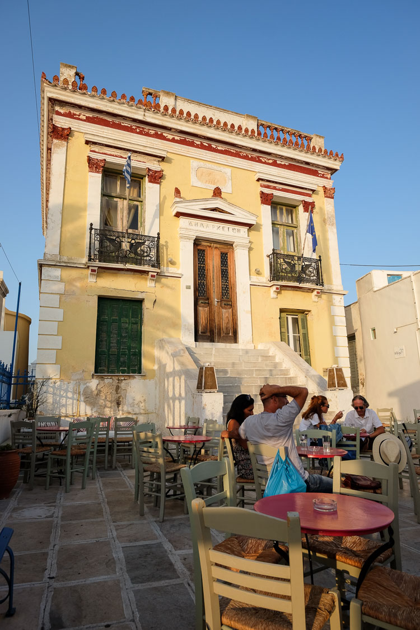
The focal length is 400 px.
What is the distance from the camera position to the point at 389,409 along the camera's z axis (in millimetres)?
10703

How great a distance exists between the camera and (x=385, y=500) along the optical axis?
267 centimetres

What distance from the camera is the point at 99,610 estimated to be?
256 centimetres

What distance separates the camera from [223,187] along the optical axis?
42.7 feet

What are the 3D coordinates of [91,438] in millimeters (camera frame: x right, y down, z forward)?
(-1926, 2003, 6430)

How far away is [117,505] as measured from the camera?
507 centimetres

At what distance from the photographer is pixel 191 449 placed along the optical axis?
755cm

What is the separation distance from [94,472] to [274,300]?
26.0ft

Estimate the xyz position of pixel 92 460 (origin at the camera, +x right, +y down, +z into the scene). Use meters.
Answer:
(-2.43, 2.99, 8.16)

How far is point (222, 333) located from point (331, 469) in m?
7.51

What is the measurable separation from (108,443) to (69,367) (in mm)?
2513

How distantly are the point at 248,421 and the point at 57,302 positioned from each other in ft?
25.7

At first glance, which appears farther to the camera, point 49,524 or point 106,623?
point 49,524

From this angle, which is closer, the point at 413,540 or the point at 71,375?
the point at 413,540

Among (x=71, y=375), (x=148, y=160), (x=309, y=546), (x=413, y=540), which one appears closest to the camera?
(x=309, y=546)

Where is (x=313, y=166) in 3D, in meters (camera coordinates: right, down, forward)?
(3.83, -5.50, 14.65)

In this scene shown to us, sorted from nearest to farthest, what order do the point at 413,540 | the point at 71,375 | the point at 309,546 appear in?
the point at 309,546 → the point at 413,540 → the point at 71,375

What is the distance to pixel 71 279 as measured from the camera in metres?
10.5

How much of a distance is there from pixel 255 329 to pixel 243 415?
806cm

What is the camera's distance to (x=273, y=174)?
13.9m

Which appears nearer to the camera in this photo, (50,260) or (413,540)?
(413,540)

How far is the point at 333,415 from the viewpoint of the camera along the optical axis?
9.68 m

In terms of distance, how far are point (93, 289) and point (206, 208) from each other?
4316 millimetres
